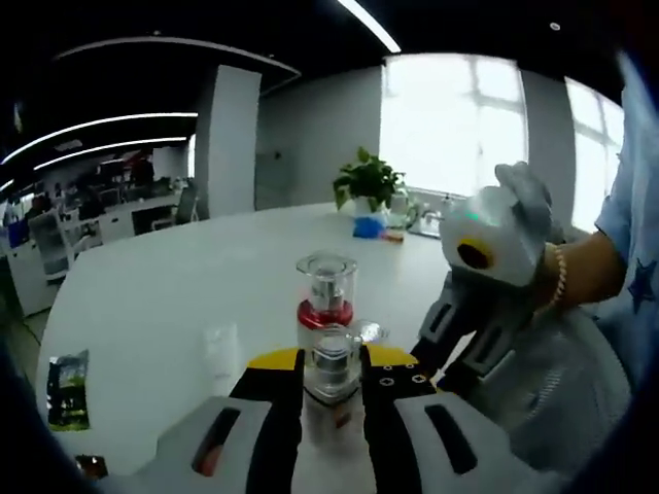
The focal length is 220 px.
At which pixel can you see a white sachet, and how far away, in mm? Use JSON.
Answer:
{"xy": [219, 345], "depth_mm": 247}

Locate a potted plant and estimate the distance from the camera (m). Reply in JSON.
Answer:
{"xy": [368, 183], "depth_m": 1.044}

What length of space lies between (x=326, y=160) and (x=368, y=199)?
213.7 centimetres

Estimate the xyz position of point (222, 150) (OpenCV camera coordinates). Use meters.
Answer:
(-1.448, -1.263, 2.403)

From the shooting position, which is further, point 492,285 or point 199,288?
point 199,288

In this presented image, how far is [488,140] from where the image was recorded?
166.2 centimetres

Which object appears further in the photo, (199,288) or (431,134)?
(431,134)

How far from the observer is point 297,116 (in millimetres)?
3044

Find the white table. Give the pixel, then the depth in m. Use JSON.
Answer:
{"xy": [154, 288], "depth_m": 0.357}

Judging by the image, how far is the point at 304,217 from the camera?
3.707 feet

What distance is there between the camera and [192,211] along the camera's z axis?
1.593m

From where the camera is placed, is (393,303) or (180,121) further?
(180,121)

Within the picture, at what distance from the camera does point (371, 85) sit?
7.369 ft

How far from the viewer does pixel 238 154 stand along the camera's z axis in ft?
8.528

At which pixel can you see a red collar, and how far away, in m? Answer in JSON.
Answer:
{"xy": [325, 316], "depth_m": 0.150}

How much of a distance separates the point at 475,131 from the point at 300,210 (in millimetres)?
2020

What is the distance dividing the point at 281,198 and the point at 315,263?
3.608 meters

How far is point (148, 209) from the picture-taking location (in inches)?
64.74

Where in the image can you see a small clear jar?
(368, 331)

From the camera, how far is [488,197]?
0.363ft

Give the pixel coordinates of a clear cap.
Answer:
[332, 362]

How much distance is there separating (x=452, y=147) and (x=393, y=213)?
1.863 m

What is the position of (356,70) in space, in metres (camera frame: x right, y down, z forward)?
(0.319, -2.431, 2.273)
